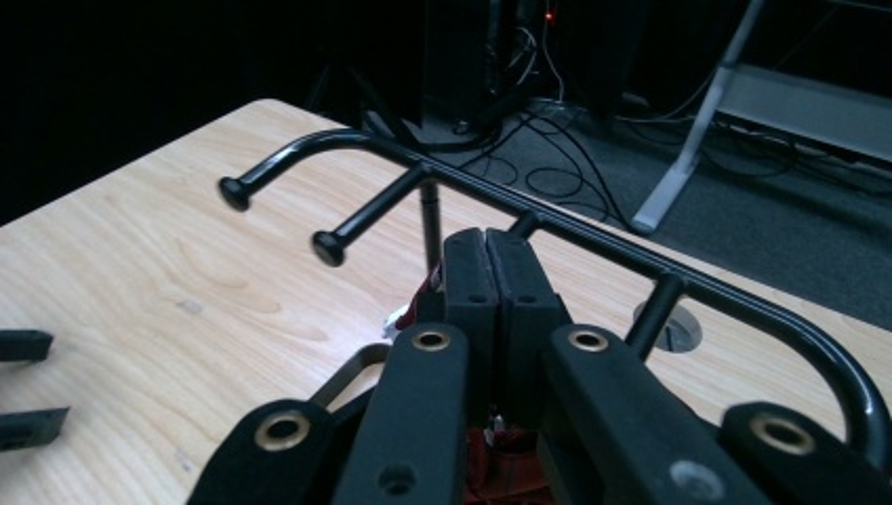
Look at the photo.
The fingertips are 197 mm off the tabletop.
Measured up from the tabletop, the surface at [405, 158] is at 189 mm.
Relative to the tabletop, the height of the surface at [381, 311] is 0 mm.
